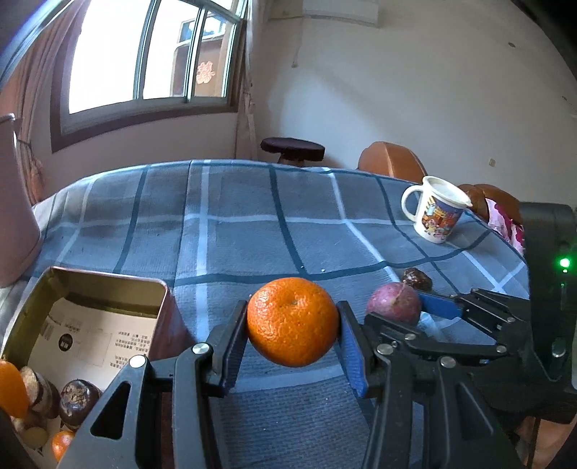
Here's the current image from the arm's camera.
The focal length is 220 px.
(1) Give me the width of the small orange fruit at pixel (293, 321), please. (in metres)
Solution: 0.044 meters.
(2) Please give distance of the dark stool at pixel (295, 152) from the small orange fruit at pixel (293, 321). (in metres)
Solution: 2.007 meters.
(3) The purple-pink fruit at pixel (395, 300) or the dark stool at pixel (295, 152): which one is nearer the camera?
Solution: The purple-pink fruit.
